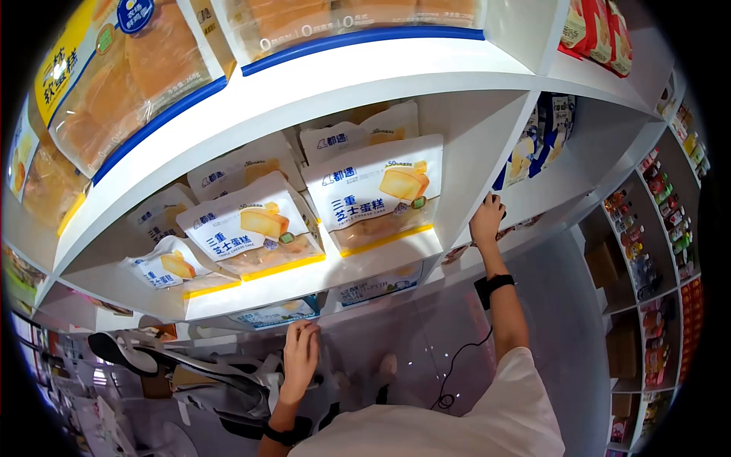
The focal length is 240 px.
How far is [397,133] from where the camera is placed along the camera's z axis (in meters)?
0.40

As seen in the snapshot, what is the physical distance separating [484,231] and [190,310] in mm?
753

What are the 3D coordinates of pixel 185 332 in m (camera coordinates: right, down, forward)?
(-0.886, 0.521, 0.862)

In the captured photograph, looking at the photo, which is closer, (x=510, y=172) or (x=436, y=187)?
(x=436, y=187)

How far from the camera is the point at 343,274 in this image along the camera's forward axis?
49.6cm

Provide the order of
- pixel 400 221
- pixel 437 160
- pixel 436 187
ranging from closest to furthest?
pixel 437 160
pixel 436 187
pixel 400 221

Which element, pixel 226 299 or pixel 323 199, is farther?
pixel 226 299

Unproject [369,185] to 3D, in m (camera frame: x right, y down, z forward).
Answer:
(0.016, -0.069, 0.366)

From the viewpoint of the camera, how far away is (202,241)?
1.190ft

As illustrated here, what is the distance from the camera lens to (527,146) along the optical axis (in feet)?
1.45

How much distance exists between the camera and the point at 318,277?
0.50 meters

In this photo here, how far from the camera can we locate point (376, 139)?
0.40 metres

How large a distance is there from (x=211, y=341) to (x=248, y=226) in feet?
4.78

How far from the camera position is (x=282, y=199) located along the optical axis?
34.5 cm

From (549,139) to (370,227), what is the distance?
54.2 cm

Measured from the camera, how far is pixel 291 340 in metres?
0.37

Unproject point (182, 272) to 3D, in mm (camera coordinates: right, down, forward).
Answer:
(-365, 88, 376)

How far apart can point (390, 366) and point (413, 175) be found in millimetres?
1208

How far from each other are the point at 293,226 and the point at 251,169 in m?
0.14

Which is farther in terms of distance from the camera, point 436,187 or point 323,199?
point 436,187

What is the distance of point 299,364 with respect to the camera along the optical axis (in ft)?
1.15

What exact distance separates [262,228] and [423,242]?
33.2cm

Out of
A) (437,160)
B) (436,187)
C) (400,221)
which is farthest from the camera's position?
(400,221)
